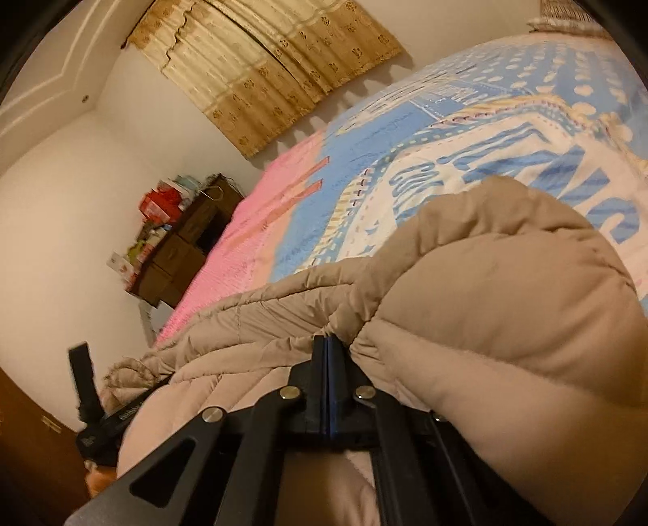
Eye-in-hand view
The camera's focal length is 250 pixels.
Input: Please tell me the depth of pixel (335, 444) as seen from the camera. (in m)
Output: The depth is 0.064 m.
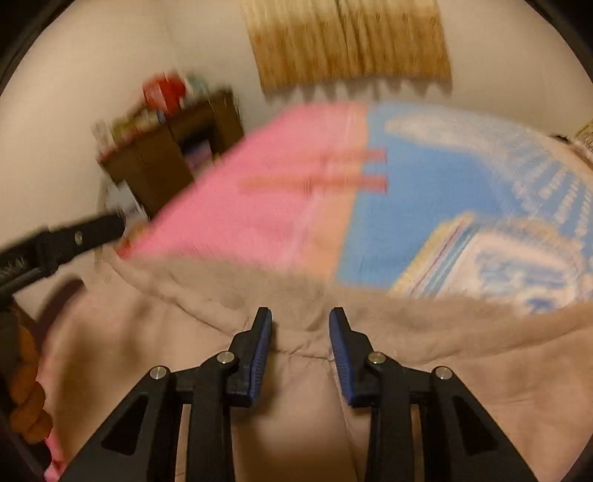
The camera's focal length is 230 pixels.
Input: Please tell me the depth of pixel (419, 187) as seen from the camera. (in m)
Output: The depth is 0.330 m.
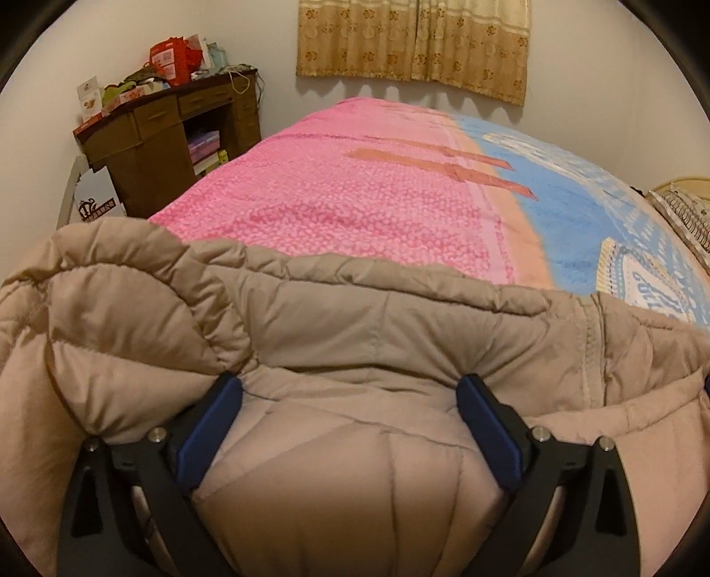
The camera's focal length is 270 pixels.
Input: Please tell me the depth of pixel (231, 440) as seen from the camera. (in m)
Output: The depth is 0.082 m.
